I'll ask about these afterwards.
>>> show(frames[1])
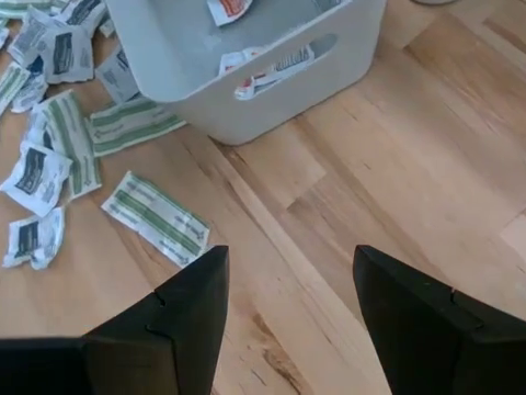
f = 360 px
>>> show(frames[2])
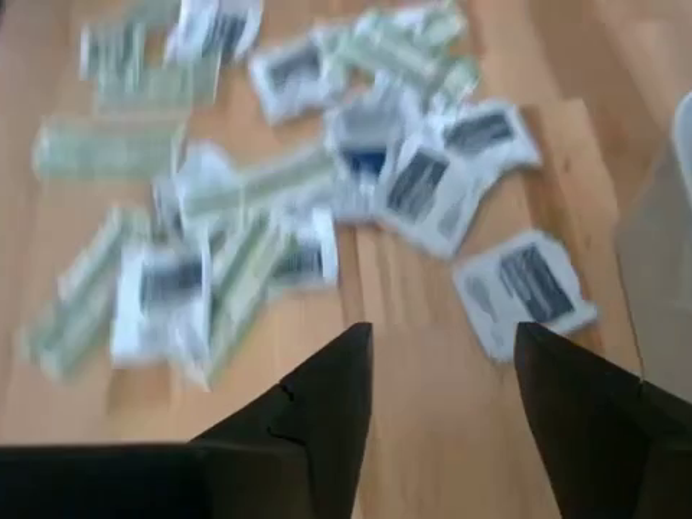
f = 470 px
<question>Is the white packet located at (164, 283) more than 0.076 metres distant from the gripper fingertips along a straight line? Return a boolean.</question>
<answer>True</answer>
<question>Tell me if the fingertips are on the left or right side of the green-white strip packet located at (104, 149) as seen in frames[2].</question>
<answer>Right</answer>
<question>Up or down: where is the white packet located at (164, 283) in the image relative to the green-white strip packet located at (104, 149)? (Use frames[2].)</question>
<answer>Down</answer>
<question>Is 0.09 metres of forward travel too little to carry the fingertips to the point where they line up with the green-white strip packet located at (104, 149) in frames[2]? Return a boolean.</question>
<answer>True</answer>
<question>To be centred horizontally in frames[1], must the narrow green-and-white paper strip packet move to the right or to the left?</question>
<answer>Right</answer>
